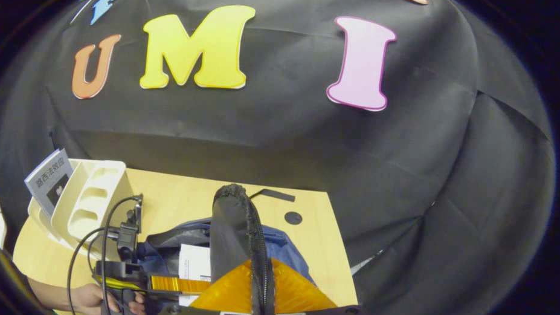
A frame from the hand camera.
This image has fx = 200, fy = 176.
how much further is the spot at pixel (291, 220) than the spot at pixel (314, 305) from the cam
In meters, please. Roughly is fine. 0.50 metres.
In three-dimensional space, how far apart are the spot at pixel (314, 305) and the spot at pixel (208, 214) (meters)? Roughly is fine. 0.54 metres.
How far does the spot at pixel (228, 147) lie from the point of view of this shot (meters)? Roughly is fine. 0.59 metres.
What distance is the spot at pixel (208, 214) from the camera at (meters)? Roughly is fine. 0.54 metres.
Say the depth of the spot at pixel (362, 256). In meters, please. Roughly is fine. 0.78 metres.
